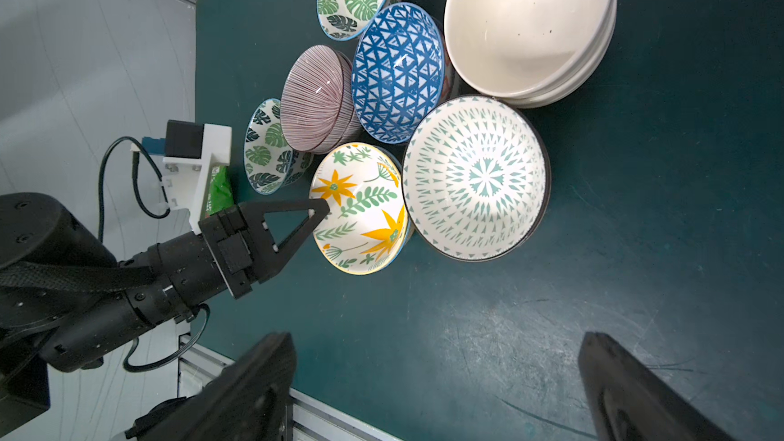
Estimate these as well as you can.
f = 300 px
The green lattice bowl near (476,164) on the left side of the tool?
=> No
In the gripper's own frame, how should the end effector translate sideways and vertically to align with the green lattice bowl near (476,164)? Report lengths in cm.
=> Right 4.4 cm, down 2.4 cm
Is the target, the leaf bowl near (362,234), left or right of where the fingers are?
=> Left
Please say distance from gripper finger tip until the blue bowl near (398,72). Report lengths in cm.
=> 28.8 cm
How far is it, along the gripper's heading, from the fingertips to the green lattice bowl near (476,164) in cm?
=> 19.3 cm
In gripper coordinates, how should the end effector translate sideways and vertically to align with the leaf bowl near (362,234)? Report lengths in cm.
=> Left 7.2 cm, down 10.9 cm
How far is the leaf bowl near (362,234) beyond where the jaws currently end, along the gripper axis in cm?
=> 21.1 cm
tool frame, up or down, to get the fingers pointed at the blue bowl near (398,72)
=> Up
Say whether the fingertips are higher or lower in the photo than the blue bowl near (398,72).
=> Lower
